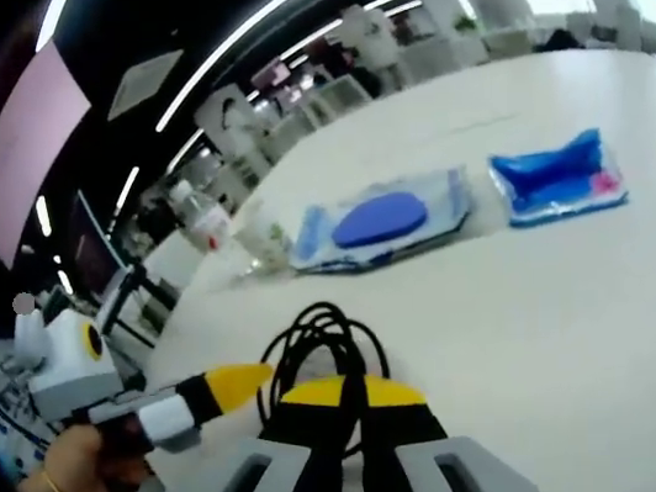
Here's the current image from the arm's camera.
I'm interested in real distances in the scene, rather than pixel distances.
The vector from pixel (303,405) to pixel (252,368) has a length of 0.09 metres.
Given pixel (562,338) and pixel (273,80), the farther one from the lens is pixel (273,80).
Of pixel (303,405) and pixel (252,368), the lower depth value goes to pixel (303,405).
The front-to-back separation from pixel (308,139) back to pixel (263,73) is 1.90 metres.
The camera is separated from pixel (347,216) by 0.32 metres.
